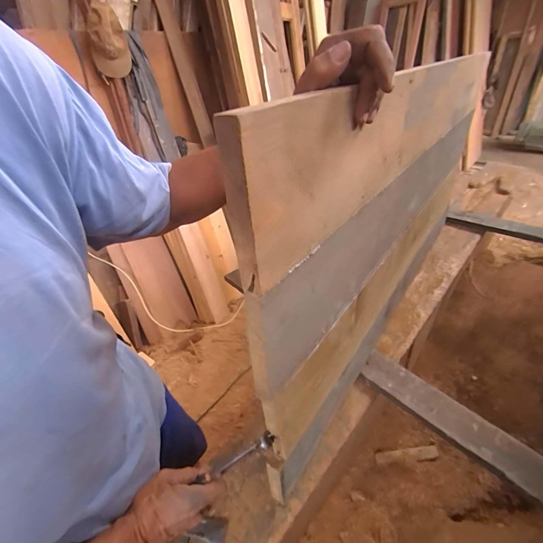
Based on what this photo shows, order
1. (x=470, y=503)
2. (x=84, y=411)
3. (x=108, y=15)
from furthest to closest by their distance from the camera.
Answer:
1. (x=108, y=15)
2. (x=470, y=503)
3. (x=84, y=411)

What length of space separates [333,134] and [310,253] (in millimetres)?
117

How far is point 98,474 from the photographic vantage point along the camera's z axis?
0.299m

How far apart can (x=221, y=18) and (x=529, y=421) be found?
2.069m

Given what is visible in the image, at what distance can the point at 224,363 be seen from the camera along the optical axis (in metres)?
1.550

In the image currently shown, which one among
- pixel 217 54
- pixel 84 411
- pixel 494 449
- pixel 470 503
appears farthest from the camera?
pixel 217 54

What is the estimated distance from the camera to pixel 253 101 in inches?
61.68

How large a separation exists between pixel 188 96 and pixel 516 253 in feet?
8.265

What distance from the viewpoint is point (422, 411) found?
0.642 metres

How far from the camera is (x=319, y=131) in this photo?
26.1 centimetres

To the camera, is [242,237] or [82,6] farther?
[82,6]

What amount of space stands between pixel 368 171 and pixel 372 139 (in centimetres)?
3.7

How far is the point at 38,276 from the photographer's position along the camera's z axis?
0.222 m

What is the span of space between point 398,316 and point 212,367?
0.995 meters

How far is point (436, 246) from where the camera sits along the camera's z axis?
1.162 metres

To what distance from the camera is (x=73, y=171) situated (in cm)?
25.6

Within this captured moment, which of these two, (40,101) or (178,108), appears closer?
(40,101)

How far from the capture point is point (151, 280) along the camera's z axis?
1734 millimetres

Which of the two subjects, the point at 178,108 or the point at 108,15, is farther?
the point at 178,108

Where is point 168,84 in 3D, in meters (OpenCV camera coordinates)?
(-0.599, -1.090, 1.768)

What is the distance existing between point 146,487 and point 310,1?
2470mm

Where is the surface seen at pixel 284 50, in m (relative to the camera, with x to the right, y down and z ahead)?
(0.077, -1.359, 1.861)

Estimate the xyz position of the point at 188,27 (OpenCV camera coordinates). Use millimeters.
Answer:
(-486, -1435, 1780)
